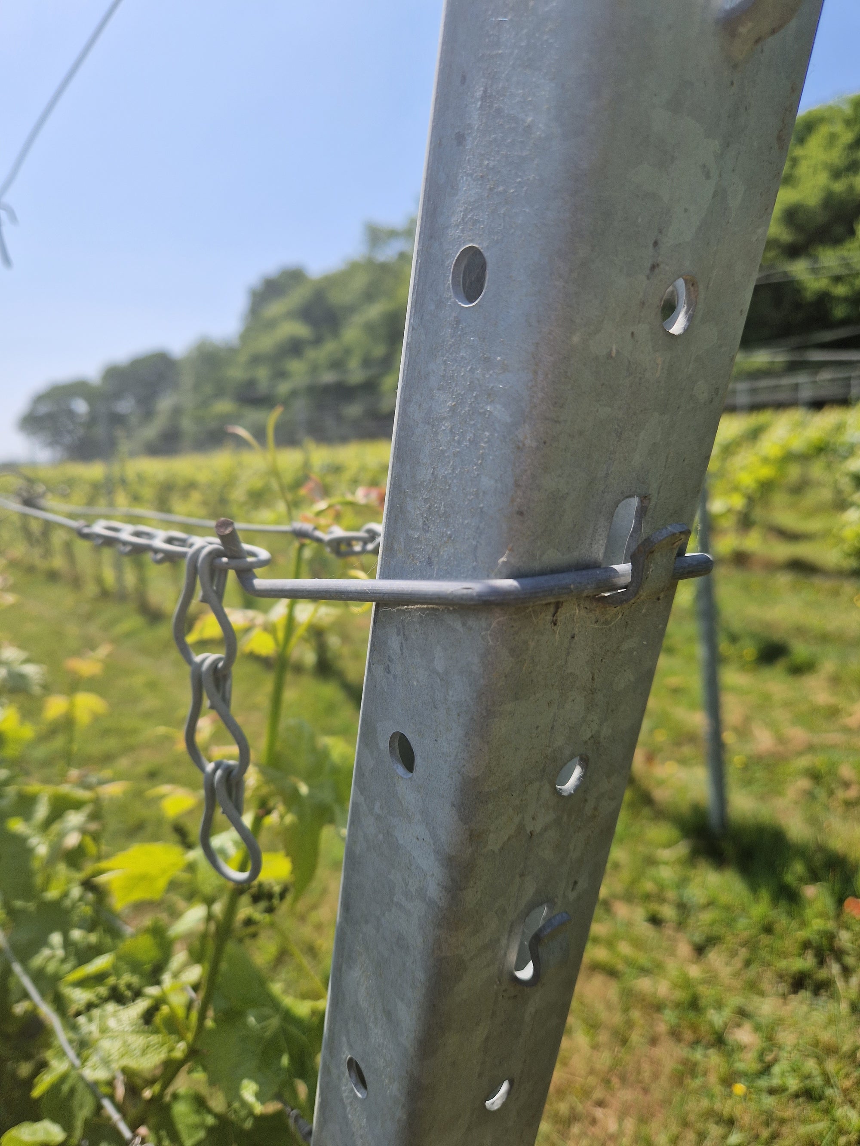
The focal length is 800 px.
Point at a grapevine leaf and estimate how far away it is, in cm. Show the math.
Position in the image: (140, 872)
Endpoints: (100, 882), (185, 856)
Span in pixels = √((185 − 100)² + (882 − 856)²) = 89 px
True span ≈ 6.0 cm
Depth = focal length × true span / span in pixels = 800 × 6.0 / 89 = 53.9 cm
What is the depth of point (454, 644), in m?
0.287
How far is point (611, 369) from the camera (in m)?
0.278
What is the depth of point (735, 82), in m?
0.274
